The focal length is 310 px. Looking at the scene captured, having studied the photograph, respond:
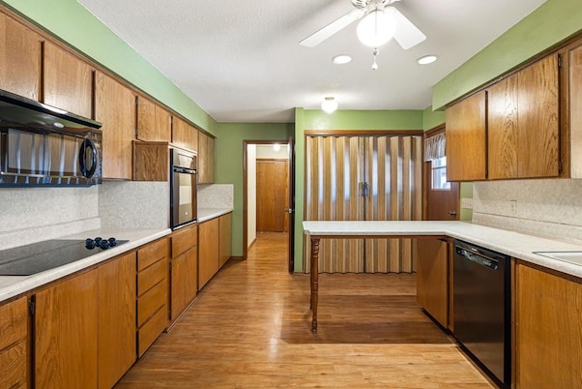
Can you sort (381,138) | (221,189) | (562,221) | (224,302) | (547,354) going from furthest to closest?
(221,189)
(381,138)
(224,302)
(562,221)
(547,354)

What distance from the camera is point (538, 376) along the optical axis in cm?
162

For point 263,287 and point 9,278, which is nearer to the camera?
point 9,278

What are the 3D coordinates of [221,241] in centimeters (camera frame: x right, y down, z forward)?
(-103, 70, 461)

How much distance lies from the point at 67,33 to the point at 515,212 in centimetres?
342

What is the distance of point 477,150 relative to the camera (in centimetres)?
255

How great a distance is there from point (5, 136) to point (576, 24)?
2845mm

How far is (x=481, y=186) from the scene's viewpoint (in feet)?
9.89

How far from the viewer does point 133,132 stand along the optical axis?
8.49 feet

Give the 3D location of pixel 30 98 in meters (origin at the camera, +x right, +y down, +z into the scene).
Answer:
(-1.30, -0.48, 1.55)

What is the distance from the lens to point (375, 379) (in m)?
2.05

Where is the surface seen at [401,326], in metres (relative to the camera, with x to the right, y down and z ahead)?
(1.01, 1.20, 2.81)

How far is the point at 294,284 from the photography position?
4.04 m

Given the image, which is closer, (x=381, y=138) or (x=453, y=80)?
(x=453, y=80)

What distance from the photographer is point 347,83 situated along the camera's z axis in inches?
131

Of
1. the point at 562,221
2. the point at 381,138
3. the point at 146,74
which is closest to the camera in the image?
the point at 562,221

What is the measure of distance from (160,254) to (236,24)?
1808 millimetres

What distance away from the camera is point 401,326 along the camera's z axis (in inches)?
111

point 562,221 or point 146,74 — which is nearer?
point 562,221

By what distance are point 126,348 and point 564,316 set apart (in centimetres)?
245

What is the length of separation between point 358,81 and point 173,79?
1927mm

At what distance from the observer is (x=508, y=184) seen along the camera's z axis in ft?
8.72

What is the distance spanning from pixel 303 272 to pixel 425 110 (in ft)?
9.57
